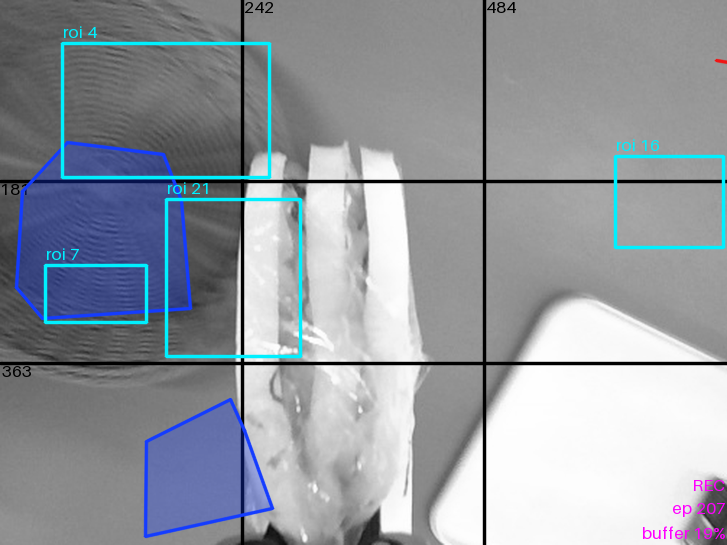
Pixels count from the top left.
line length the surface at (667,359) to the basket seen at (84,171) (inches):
19.7
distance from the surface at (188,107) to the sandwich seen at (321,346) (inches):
13.8
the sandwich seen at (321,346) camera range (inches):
5.3
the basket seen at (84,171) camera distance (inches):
17.8
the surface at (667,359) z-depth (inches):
18.1
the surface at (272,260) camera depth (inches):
5.6
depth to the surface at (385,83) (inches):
17.0
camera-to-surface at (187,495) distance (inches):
20.4
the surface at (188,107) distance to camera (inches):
17.1
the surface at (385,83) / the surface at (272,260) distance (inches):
12.8
